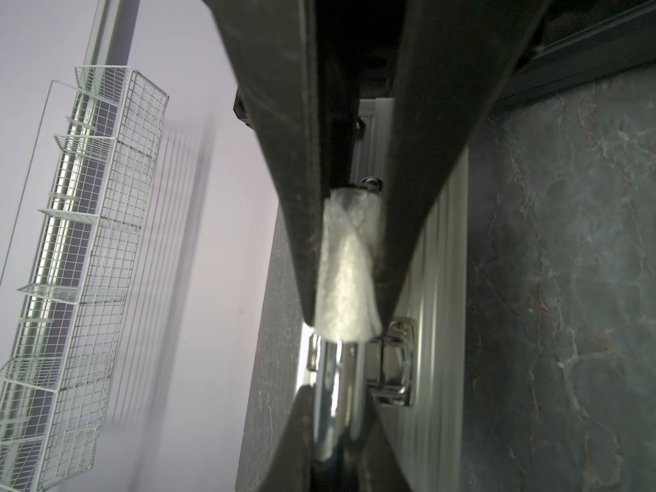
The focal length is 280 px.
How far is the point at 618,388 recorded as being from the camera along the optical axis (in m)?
0.155

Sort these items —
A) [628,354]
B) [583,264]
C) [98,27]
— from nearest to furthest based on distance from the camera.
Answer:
[628,354] < [583,264] < [98,27]

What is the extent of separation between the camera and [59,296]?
467 millimetres

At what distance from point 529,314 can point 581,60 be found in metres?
0.155

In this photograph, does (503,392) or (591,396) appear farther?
(503,392)

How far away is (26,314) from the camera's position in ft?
1.463

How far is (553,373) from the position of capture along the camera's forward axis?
0.591 feet

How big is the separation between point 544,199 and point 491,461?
0.181 meters

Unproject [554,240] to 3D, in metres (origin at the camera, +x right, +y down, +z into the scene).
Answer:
(0.156, -0.004, 0.191)

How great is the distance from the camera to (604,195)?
172mm

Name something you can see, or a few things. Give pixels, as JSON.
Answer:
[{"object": "chrome latch", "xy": [394, 362]}]

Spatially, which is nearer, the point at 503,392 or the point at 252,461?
the point at 503,392

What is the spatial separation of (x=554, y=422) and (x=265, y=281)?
0.581m

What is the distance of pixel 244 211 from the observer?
2.148 ft

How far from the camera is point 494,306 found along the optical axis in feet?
0.709

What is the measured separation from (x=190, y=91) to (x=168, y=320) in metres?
0.470

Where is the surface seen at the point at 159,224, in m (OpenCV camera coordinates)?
(-0.354, -0.042, 0.575)

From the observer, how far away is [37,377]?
0.452 metres
